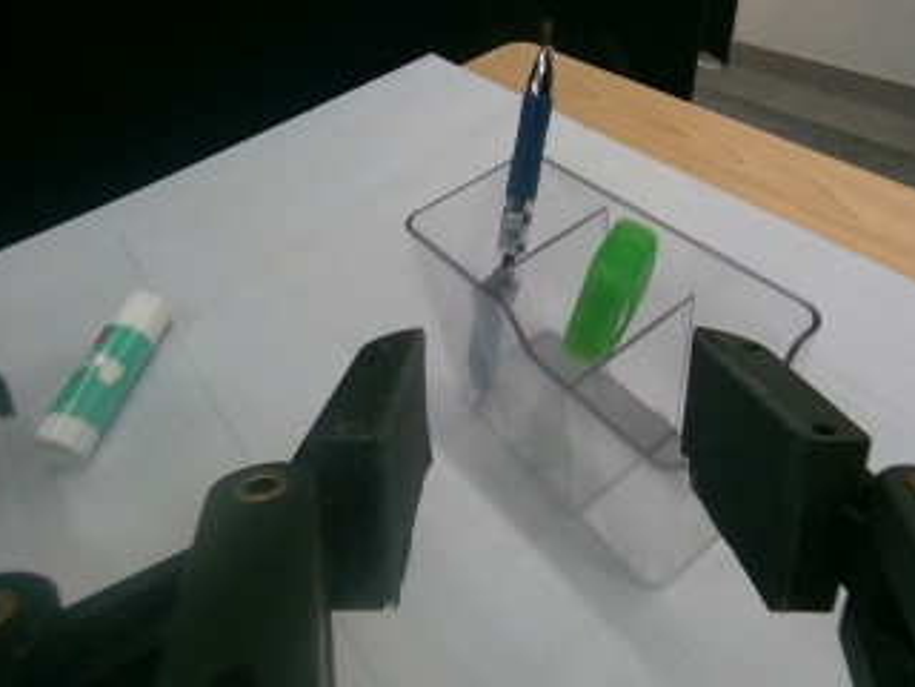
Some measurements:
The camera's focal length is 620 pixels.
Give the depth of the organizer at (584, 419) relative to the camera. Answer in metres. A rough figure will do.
approx. 0.18 metres
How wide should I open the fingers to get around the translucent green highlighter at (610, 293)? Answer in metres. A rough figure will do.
approx. 0.02 metres
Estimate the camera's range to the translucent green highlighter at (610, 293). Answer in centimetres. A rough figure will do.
approx. 18 centimetres
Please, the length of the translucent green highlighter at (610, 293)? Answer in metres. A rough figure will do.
approx. 0.05 metres
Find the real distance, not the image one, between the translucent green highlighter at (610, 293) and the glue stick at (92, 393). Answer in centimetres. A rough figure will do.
approx. 26 centimetres
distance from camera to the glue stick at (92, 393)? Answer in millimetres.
approx. 300 millimetres
